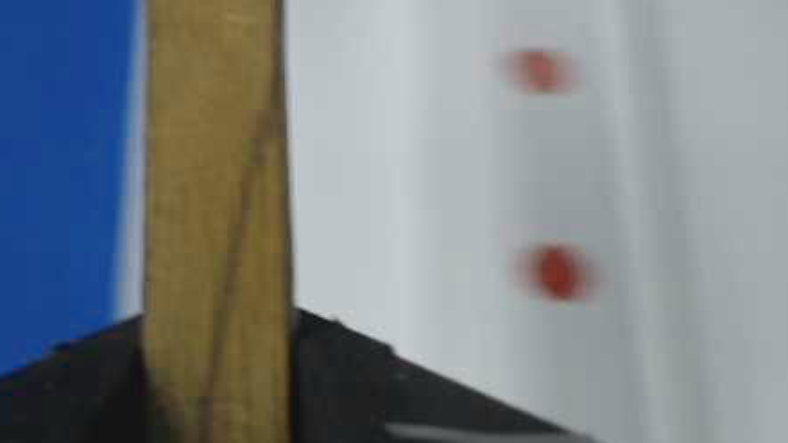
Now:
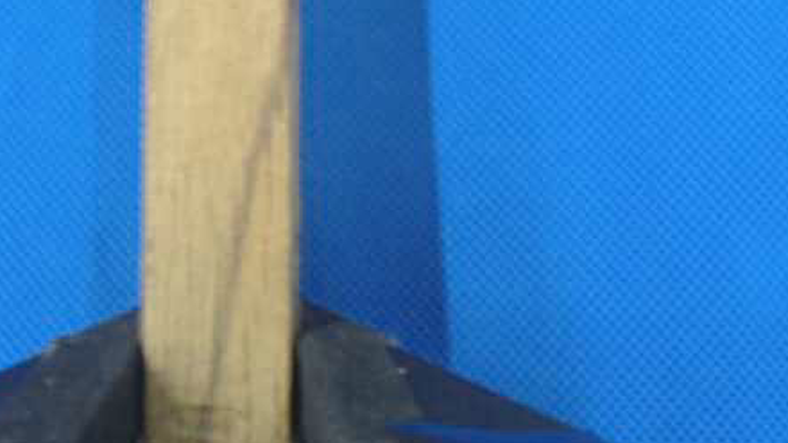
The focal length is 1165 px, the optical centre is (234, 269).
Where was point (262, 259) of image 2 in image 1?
moved
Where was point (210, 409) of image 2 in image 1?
moved
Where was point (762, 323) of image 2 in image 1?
hidden
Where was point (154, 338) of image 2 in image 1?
moved
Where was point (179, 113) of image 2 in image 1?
moved
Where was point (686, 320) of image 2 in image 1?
out of view
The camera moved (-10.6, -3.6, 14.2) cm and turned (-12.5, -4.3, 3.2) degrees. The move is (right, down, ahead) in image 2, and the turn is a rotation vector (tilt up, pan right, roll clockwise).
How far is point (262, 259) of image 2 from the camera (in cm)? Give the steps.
Same point in image 1: it moved, so can't triangulate
Estimated depth ~ 11.8 cm
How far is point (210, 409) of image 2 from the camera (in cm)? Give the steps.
Same point in image 1: it moved, so can't triangulate
Estimated depth ~ 11.9 cm
